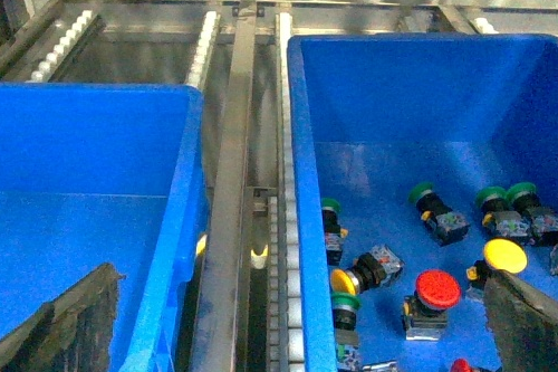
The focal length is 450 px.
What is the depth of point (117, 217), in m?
0.566
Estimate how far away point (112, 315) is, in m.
0.097
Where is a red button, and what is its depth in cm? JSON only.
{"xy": [438, 287], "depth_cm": 42.7}
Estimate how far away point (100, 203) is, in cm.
58.3
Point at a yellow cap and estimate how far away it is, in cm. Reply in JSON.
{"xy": [504, 254], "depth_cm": 46.0}
